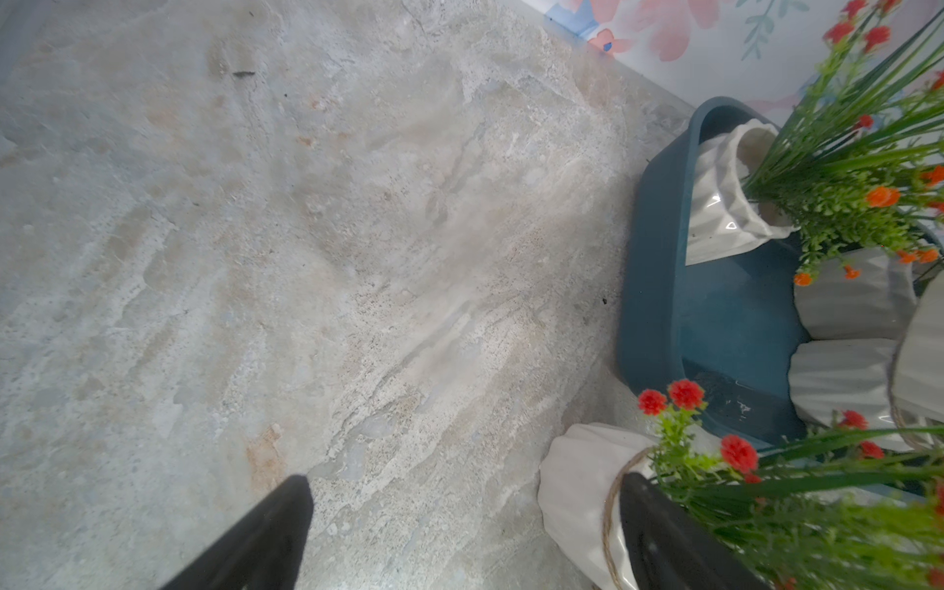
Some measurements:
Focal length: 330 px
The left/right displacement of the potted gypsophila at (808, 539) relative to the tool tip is 4.6 inches right.
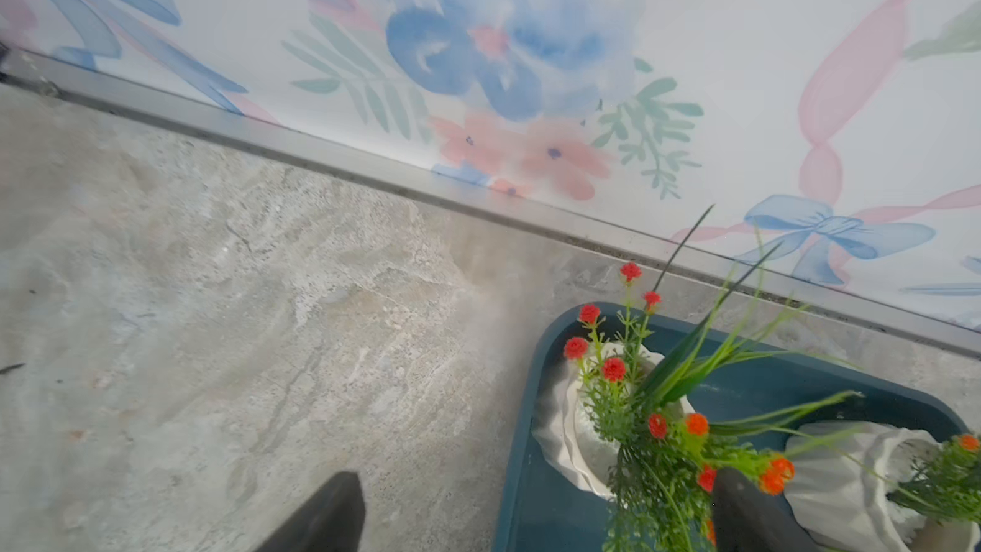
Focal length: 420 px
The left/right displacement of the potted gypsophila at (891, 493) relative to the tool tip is 9.8 inches right.
